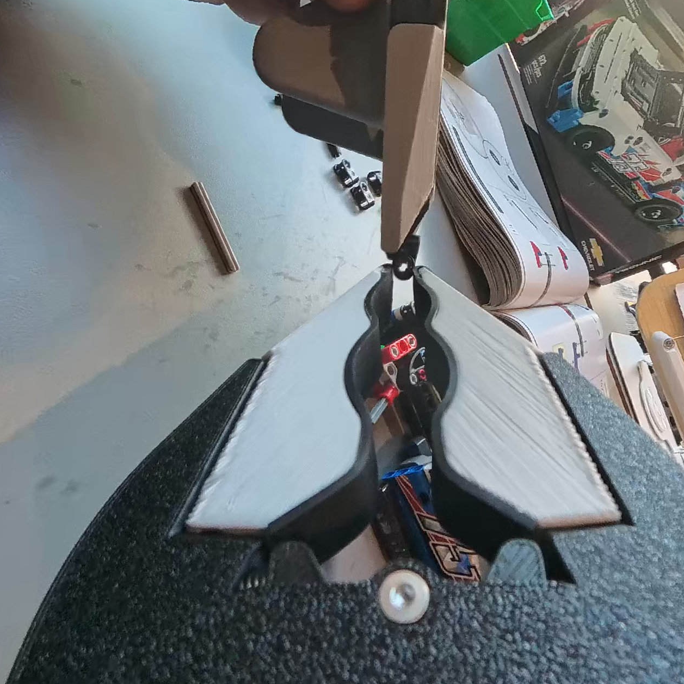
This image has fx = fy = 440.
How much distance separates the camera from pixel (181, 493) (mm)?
73 mm
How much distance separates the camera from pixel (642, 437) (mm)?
71 mm
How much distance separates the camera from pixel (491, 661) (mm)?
47 mm
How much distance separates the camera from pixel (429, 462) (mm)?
195 mm
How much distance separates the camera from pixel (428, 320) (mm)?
114 mm
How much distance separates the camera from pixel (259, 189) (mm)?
213 mm
